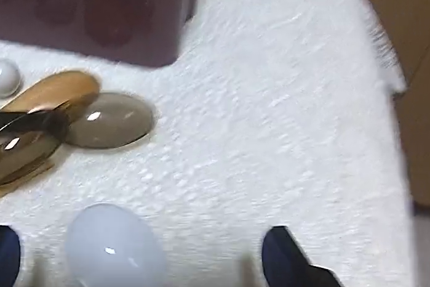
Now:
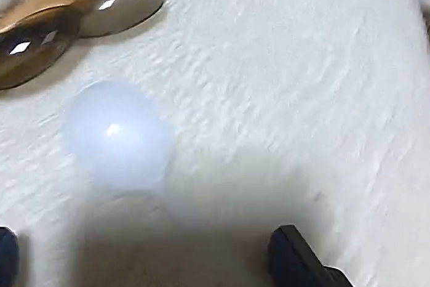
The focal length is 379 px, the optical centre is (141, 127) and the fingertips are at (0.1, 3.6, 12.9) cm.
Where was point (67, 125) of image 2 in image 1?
[64, 242]
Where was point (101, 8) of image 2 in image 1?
[90, 118]
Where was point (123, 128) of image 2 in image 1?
[117, 252]
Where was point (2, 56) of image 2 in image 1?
out of view
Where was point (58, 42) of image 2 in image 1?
[49, 146]
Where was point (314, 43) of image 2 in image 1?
[293, 156]
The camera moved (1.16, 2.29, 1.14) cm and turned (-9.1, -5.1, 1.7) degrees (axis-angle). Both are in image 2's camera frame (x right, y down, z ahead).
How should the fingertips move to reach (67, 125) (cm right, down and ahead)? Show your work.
In image 1: (64, 242)
Lens distortion: small
Corrected for the turn = (64, 242) rotated by (9.1, 5.1, -1.7) degrees = (103, 179)
Parallax in y = 179 - 125 = 54 px
Pixels from centre = 179 - 127 = 52 px
Depth = (focal length · move down - pixels from centre · move ahead) / parallax = (379 · 2.29 - 52 · 1.14) / 54 = (867.91 - 59.28) / 54 = 808.63 / 54 = 15.0 cm
Right of the camera = (x - centre x) · depth / focal length = (67 - 141) · 15.0 / 379 = -2.9 cm
Down from the camera = (y - centre y) · depth / focal length = (125 - 127) · 15.0 / 379 = -0.1 cm
From the fingertips = (right, down, depth) - fingertips = (-2.9, -0.1, 15.0) - (0.1, 3.6, 12.9) = (-3.0, -3.7, 2.1) cm
Between the fingers? no
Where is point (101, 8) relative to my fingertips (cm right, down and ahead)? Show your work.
In image 1: (90, 118)
Lens distortion: too large to triangulate
Depth ≈ 16.6 cm
Right of the camera ≈ -1.8 cm
Down from the camera ≈ -5.4 cm
From the fingertips = (right, down, depth) - fingertips = (-1.8, -5.4, 16.6) - (0.1, 3.6, 12.9) = (-1.9, -9.0, 3.7) cm
Between the fingers? no
